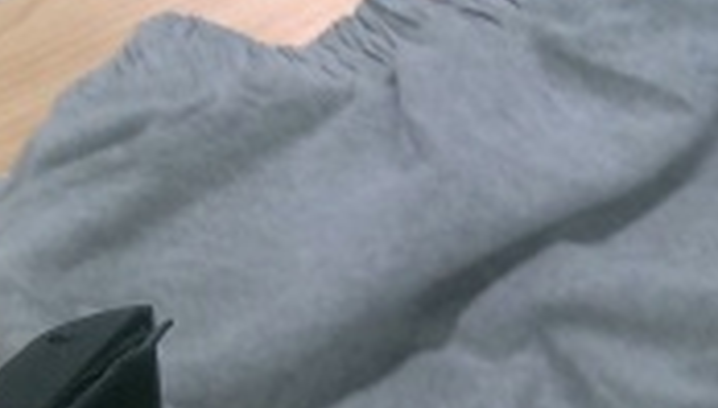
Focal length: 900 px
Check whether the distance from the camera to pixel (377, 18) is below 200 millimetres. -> Nope.
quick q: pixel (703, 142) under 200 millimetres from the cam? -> Nope.
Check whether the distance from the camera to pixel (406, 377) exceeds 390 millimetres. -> Nope.
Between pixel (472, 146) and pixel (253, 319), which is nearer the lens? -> Pixel (253, 319).
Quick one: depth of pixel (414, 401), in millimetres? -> About 219 millimetres.
